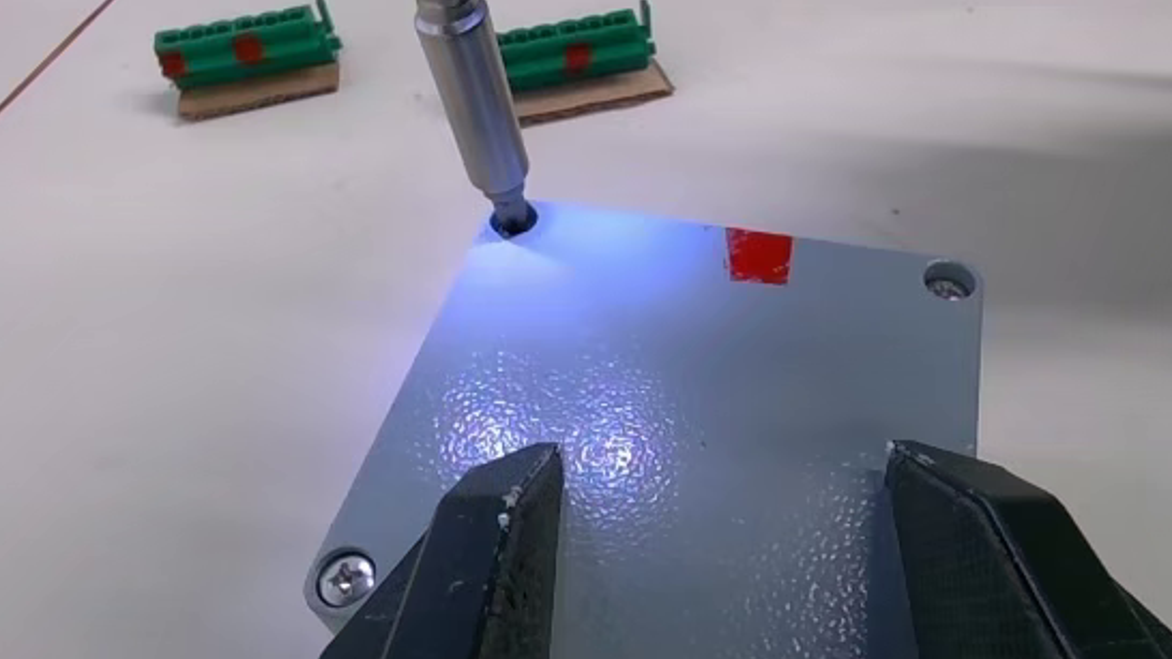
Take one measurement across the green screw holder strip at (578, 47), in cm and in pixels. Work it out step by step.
Physical size ~ 1.6 cm
Edges: (572, 20), (585, 77)
Size in the image = sqrt((585 - 572)**2 + (77 - 20)**2) = 58 px
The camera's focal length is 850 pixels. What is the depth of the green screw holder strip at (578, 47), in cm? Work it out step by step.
Depth = focal length * physical size / size in the image = 850 * 1.6 / 58 = 23.4 cm
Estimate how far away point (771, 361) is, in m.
0.113
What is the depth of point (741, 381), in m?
0.112
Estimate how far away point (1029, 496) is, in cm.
7.7
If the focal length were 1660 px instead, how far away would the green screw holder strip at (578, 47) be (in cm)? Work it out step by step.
Depth = focal length * physical size / size in the image = 1660 * 1.6 / 58 = 45.8 cm
